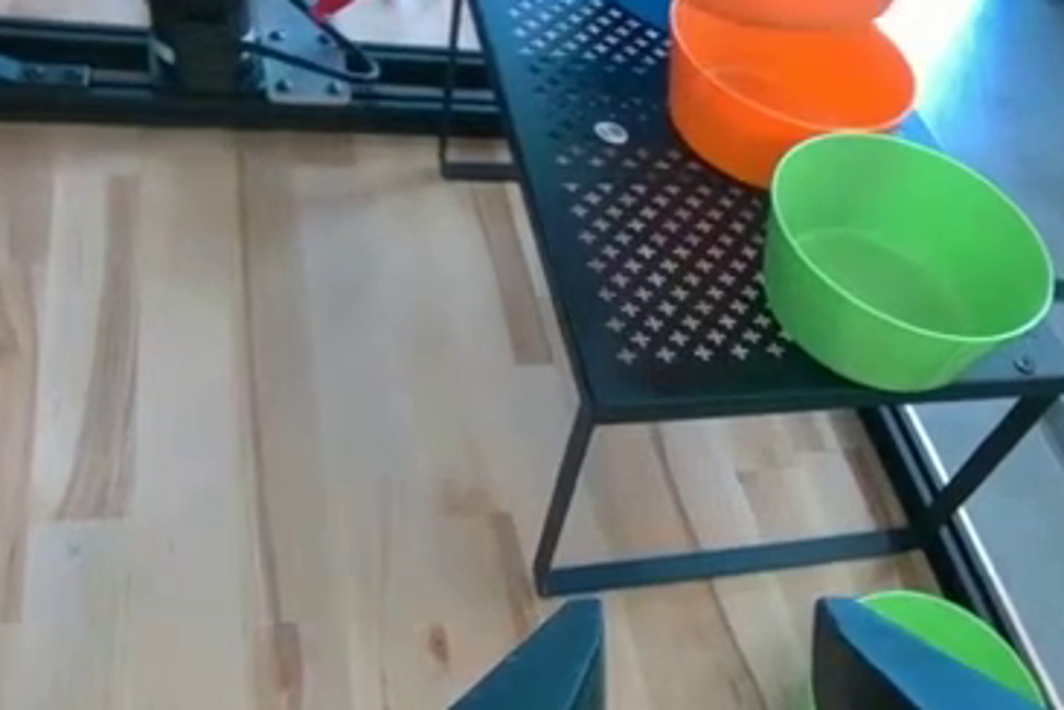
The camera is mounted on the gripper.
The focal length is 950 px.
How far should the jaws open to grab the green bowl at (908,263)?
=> 11.5 centimetres
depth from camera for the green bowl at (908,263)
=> 42.6 centimetres
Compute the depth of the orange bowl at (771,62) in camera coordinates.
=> 46.4 centimetres
